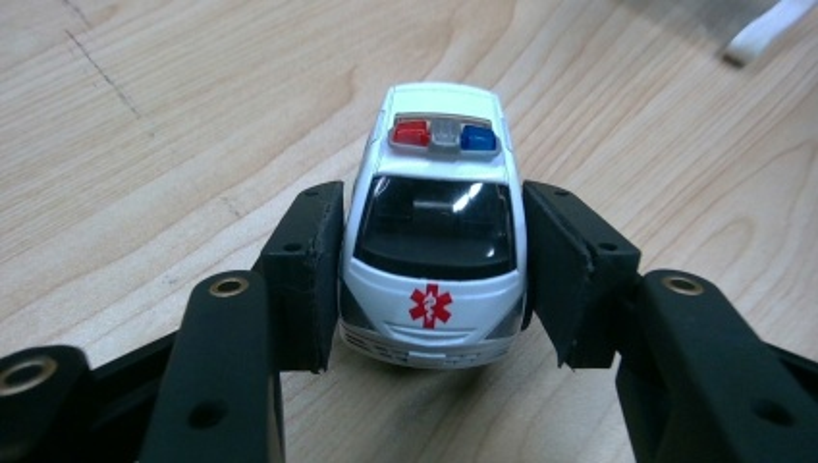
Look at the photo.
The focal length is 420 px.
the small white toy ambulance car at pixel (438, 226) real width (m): 0.037
